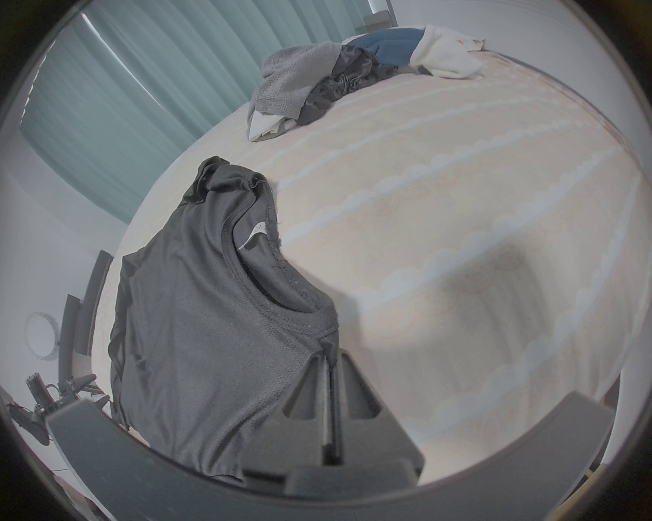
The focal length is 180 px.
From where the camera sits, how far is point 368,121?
18.6cm

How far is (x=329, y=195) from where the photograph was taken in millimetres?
150

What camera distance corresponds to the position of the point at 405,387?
0.07 metres

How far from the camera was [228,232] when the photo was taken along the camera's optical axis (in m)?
0.17

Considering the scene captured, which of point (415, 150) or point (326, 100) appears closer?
point (415, 150)

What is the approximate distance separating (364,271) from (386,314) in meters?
0.03

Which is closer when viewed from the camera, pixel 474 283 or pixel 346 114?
pixel 474 283

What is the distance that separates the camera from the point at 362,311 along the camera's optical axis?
0.330 feet

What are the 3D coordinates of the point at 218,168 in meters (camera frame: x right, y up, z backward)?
(-0.145, 0.125, -0.199)

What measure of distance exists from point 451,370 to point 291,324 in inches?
3.78

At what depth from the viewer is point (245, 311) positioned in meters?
0.12

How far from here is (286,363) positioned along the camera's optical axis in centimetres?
9.9

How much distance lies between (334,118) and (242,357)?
1.023 ft

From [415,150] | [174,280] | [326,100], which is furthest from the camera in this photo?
[326,100]

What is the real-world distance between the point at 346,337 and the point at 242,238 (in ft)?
0.42

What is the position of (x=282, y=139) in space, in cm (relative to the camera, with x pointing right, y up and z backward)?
(-6.9, 19.5, -24.5)

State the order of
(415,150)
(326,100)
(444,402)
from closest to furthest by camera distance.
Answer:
(444,402) → (415,150) → (326,100)

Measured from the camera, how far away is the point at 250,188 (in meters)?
0.18

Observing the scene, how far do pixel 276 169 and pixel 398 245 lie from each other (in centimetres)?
18.1

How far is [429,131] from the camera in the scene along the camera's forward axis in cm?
14.3

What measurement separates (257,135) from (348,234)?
0.926 feet

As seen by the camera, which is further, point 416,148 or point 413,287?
point 416,148

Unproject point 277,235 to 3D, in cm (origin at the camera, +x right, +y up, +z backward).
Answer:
(-4.2, 2.2, -15.1)
